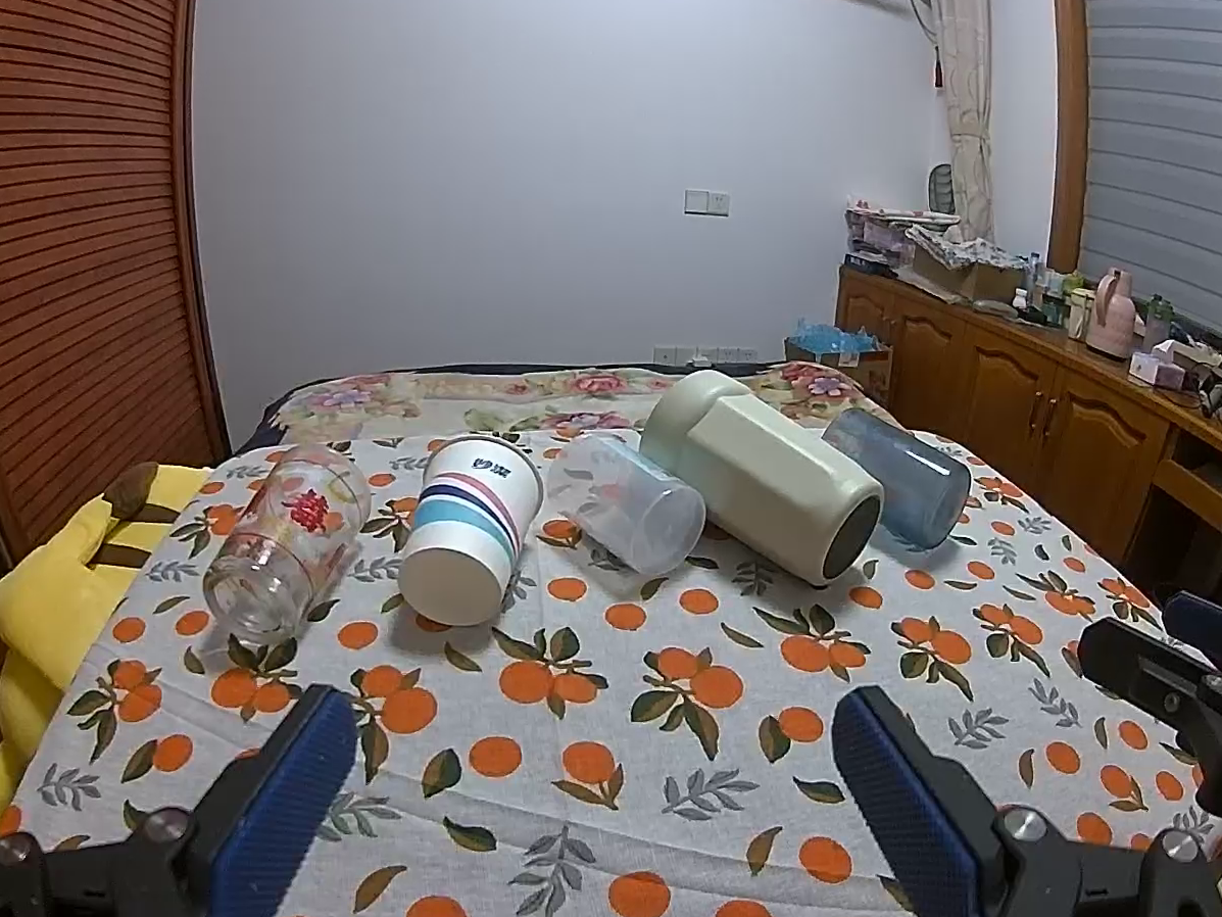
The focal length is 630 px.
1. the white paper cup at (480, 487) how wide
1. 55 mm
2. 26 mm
1.
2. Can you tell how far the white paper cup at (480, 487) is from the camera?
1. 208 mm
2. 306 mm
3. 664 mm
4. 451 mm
2.
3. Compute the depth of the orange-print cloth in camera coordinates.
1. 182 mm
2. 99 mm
1.
